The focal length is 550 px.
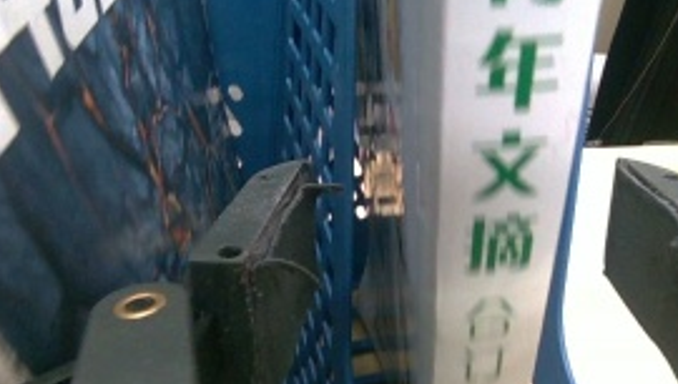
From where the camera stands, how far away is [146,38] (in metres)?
0.148

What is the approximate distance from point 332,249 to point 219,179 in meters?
0.066

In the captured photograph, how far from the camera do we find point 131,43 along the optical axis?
0.135 m

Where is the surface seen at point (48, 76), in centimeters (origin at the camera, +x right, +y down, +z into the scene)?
(-4.5, -1.8, 9.1)

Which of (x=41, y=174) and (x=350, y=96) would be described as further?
(x=350, y=96)

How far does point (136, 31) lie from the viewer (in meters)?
0.141

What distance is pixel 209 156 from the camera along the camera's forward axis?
0.678 ft

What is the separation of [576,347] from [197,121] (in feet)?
0.873

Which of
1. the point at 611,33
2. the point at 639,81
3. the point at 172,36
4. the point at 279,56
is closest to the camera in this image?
the point at 172,36

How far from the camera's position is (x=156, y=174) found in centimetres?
13.9

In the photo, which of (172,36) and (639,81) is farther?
(639,81)

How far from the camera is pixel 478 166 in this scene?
59 mm

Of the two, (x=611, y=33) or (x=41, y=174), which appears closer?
(x=41, y=174)

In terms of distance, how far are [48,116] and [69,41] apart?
0.019 metres

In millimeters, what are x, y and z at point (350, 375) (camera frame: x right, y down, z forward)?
(4, 58, 176)

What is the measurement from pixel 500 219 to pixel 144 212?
0.087 metres

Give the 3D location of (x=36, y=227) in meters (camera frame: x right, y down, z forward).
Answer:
(-0.041, 0.005, 0.081)

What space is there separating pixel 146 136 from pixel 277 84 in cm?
13.0

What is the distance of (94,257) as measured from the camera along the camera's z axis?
0.318ft

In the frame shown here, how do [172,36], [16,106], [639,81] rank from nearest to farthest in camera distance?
1. [16,106]
2. [172,36]
3. [639,81]

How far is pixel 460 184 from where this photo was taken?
2.39 inches

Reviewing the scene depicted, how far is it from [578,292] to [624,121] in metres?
1.337

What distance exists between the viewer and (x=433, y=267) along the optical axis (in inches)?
2.40
